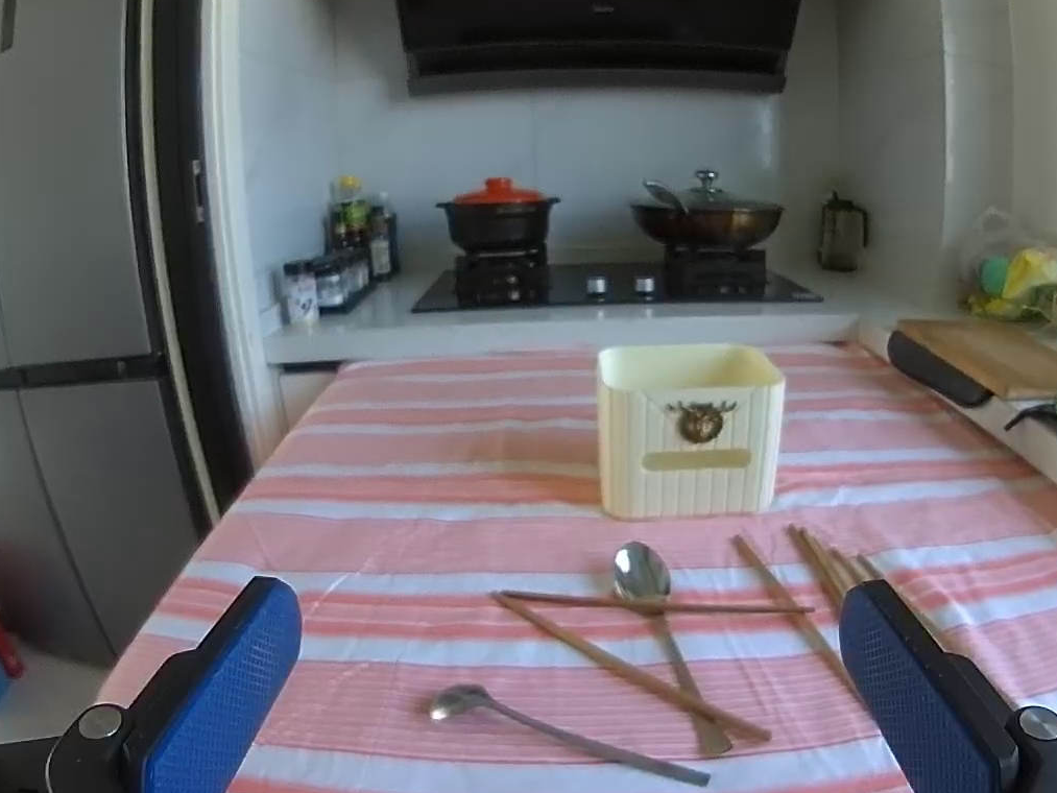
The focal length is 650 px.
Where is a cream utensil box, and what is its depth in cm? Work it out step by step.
Position in the image: (690, 418)
Opposite edges: (599, 434), (779, 428)
Span in pixels = sqrt((779 - 599)^2 + (434 - 428)^2) = 180 px
Actual span ≈ 15.8 cm
Depth = focal length * actual span / span in pixels = 650 * 15.8 / 180 = 57.1 cm
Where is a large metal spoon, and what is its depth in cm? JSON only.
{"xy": [453, 701], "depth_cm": 36.6}
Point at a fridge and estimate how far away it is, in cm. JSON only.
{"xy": [76, 484], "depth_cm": 102.8}
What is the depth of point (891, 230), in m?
1.26
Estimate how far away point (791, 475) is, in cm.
62.6
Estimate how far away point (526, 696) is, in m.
0.37
